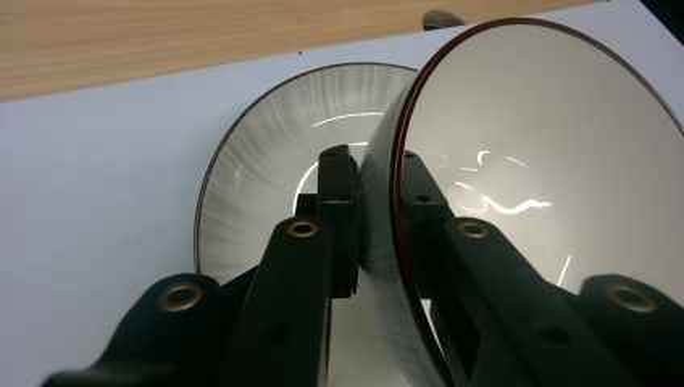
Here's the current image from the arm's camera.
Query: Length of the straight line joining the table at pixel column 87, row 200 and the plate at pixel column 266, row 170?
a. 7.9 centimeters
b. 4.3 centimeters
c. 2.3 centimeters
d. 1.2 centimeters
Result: a
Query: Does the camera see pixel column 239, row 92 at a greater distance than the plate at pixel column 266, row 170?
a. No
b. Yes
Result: b
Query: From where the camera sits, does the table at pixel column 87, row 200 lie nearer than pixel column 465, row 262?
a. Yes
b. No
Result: b
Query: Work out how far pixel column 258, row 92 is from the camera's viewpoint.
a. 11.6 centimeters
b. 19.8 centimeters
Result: b
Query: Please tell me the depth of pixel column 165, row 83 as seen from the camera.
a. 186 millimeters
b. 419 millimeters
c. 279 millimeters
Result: a
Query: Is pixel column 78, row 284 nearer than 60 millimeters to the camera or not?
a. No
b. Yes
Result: a
